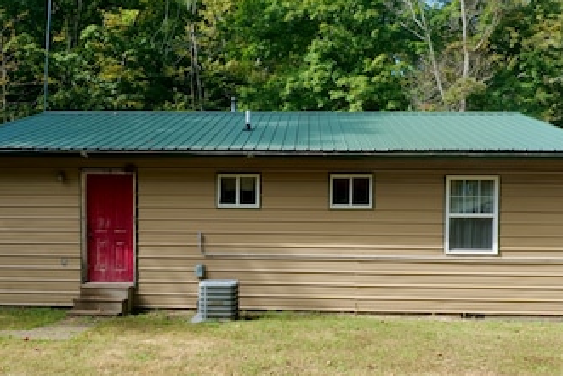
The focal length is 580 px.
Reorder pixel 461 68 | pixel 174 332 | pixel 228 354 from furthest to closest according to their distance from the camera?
pixel 461 68 → pixel 174 332 → pixel 228 354

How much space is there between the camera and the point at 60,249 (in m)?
9.05

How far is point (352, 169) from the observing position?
8896mm

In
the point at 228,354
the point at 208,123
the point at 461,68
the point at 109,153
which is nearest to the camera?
the point at 228,354

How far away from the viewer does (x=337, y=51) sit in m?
20.0

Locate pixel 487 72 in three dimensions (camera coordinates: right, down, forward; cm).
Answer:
(658, -366, 1879)

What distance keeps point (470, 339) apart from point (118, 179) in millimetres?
5704

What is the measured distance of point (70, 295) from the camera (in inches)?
354

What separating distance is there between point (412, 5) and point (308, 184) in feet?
42.2

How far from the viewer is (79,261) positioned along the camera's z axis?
900 centimetres

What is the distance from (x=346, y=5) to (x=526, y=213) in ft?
43.0

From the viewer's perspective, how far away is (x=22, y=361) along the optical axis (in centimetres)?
563

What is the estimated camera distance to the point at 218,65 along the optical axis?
22175 mm

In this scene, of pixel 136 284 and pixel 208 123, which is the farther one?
pixel 208 123

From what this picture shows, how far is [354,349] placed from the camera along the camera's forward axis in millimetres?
6418

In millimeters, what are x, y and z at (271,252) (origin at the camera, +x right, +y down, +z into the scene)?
(-160, 1016, 8910)

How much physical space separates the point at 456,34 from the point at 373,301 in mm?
13632

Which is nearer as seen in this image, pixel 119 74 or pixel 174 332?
pixel 174 332

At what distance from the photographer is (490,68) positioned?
19066mm

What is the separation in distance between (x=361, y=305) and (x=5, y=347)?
4.99 m

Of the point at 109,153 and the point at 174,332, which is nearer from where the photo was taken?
the point at 174,332

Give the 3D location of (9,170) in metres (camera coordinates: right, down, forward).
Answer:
(-4.26, -0.25, 9.10)

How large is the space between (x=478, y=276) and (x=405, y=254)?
115cm
